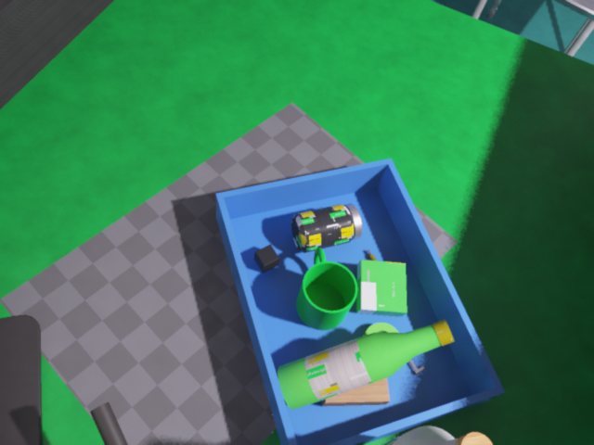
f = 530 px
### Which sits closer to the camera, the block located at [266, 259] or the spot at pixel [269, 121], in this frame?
block located at [266, 259]

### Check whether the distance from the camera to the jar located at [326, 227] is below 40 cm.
Nope.

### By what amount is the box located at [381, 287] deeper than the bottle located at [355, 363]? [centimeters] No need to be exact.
14

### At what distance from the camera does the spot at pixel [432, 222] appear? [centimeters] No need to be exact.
93

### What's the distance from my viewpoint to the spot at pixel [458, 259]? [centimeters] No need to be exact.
90

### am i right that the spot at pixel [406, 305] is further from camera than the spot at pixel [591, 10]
Nope.

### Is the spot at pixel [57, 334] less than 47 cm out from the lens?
Nope.

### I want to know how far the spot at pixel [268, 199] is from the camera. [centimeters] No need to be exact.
86

